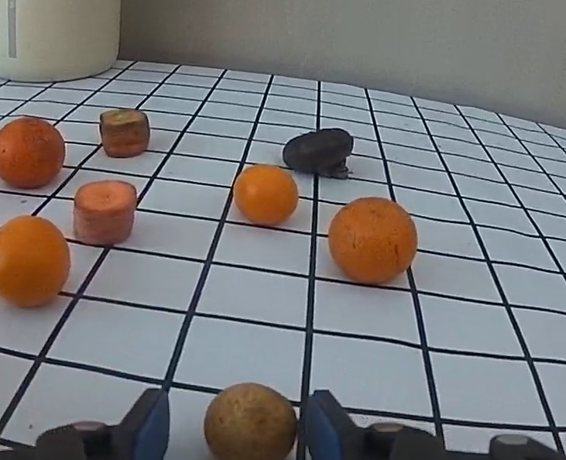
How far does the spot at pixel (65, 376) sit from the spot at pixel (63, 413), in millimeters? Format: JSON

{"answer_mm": 17}

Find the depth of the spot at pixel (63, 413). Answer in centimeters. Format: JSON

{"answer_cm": 17}

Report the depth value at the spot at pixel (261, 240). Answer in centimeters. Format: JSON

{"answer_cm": 28}

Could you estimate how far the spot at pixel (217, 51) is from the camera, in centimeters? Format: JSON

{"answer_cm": 59}

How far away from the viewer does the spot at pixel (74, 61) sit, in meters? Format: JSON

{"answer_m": 0.48}

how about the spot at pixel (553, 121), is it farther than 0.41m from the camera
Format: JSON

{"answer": true}

